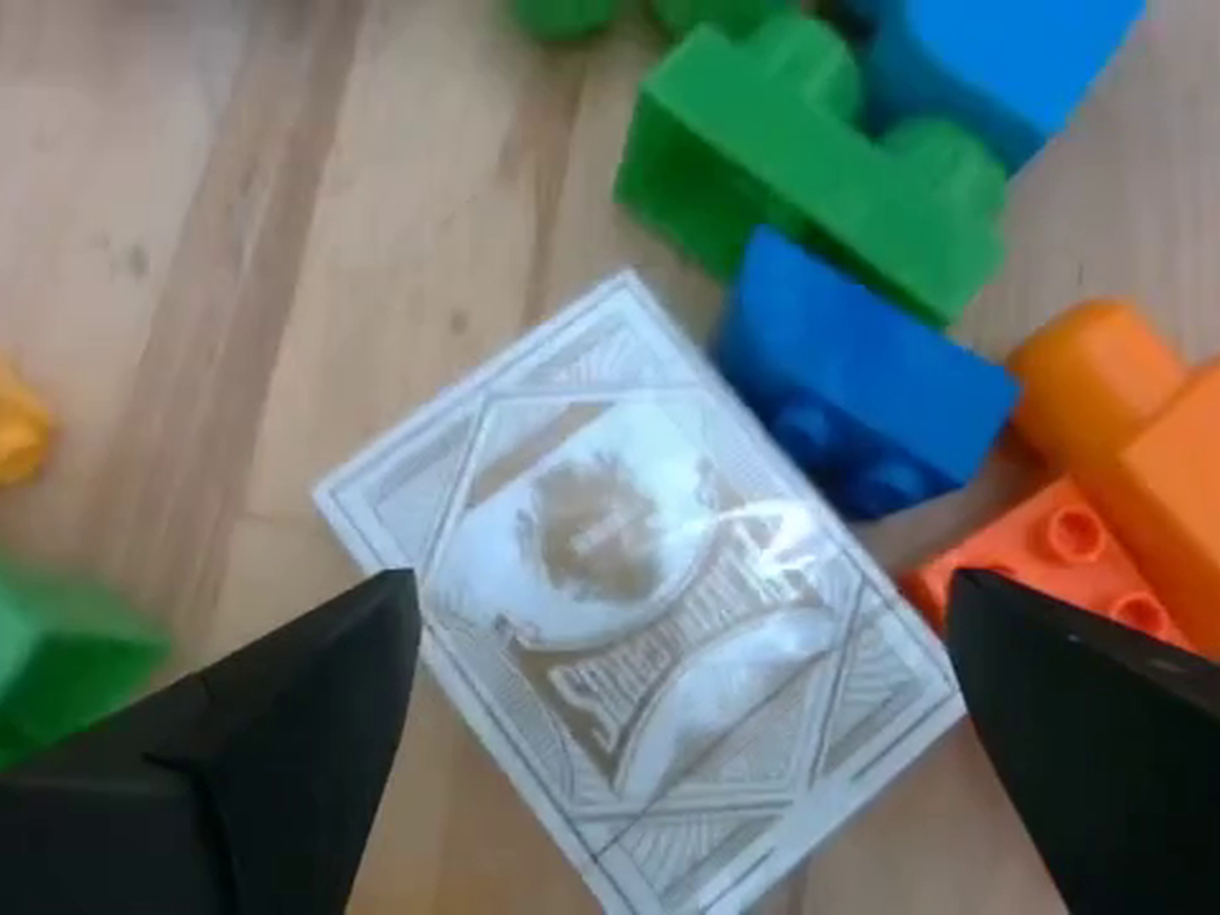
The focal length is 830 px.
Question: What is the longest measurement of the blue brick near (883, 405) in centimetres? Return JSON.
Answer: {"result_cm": 4.4}

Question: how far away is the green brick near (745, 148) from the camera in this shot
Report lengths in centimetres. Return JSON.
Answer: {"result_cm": 13.2}

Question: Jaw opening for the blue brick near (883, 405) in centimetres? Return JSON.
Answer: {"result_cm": 2.9}

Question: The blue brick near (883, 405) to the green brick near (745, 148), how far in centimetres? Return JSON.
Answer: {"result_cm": 4.7}

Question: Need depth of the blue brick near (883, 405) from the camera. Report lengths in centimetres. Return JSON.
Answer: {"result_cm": 12.4}

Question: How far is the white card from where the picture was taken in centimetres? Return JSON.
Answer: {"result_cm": 12.4}

